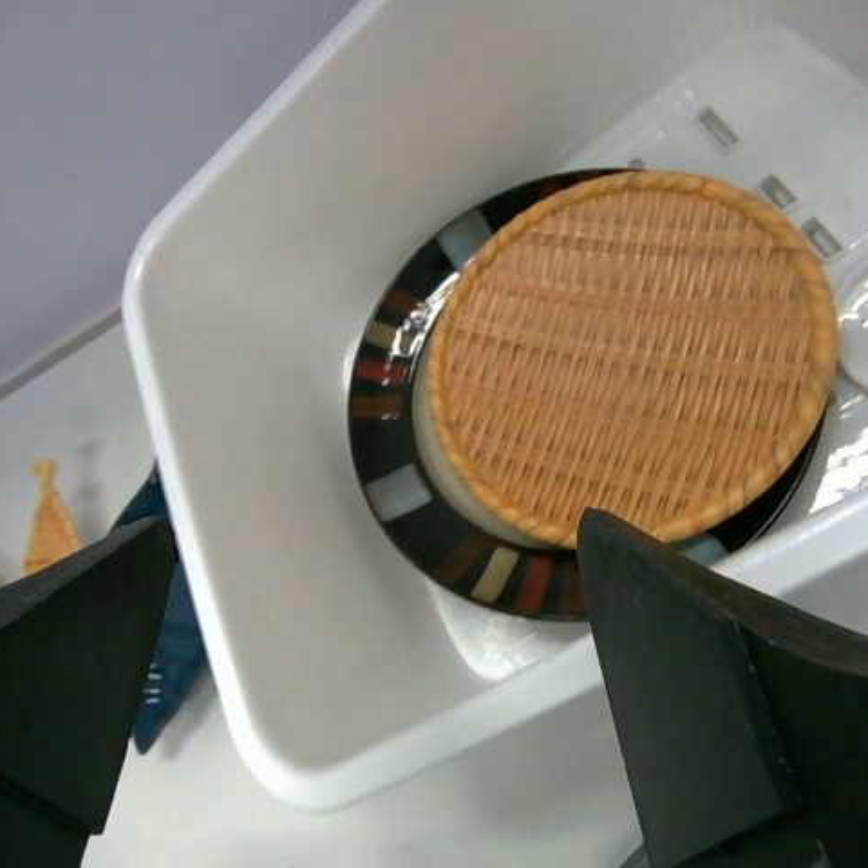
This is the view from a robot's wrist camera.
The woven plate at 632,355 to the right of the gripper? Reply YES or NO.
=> YES
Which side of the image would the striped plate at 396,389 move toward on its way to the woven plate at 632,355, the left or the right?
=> right
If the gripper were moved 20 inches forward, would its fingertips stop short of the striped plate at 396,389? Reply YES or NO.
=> NO
